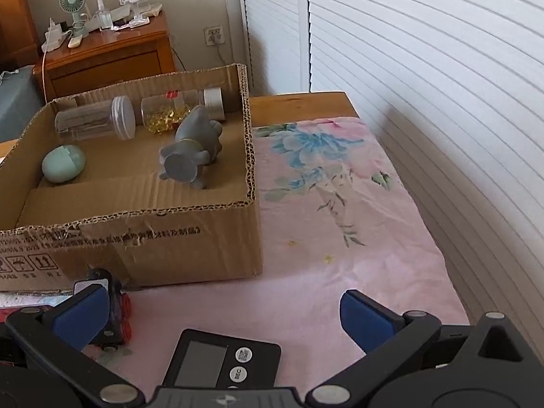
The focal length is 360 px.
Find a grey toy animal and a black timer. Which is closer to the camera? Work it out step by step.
Grey toy animal: at (196, 146), depth ≈ 30.8 cm
Black timer: at (207, 360), depth ≈ 21.7 cm
Comparison: 21.7 < 30.8
Closer to the camera: black timer
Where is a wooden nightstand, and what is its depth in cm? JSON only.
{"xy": [105, 59], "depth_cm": 105.8}
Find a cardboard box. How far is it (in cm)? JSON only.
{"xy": [38, 236], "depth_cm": 22.7}
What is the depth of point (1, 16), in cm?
101.1
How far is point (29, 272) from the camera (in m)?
0.256
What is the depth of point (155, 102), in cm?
39.5
